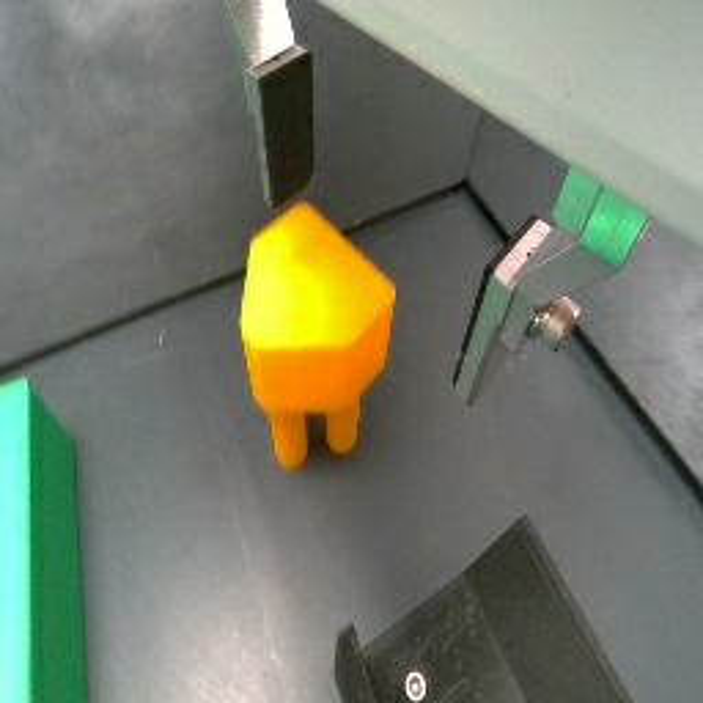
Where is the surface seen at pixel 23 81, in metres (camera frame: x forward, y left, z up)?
(0.258, 0.193, 0.124)

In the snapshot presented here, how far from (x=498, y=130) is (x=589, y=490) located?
0.723ft

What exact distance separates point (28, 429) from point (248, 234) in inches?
6.49

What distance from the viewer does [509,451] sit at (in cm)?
26.6

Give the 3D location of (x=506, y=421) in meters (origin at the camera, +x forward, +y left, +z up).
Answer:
(0.276, -0.105, -0.032)

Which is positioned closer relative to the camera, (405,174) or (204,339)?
(204,339)

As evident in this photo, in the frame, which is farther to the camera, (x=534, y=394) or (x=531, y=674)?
(x=534, y=394)

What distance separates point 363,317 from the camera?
0.590ft

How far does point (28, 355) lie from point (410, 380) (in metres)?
0.251

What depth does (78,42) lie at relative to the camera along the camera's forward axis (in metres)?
0.265

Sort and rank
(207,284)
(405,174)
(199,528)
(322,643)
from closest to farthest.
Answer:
1. (322,643)
2. (199,528)
3. (207,284)
4. (405,174)

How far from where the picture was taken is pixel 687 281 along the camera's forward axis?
26.3 cm

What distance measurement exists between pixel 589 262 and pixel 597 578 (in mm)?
200

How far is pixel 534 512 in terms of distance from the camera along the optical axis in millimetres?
249

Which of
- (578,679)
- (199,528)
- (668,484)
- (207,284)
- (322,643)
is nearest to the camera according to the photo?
(578,679)

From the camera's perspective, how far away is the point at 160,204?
0.959 feet

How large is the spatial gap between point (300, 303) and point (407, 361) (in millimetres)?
130

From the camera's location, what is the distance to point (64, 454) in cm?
24.1

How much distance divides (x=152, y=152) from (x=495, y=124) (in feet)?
0.867

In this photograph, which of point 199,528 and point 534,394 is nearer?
point 199,528

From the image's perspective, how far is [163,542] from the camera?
0.235m

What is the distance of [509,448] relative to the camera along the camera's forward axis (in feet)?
0.877

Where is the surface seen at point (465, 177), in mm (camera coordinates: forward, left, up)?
(376, -107, 117)
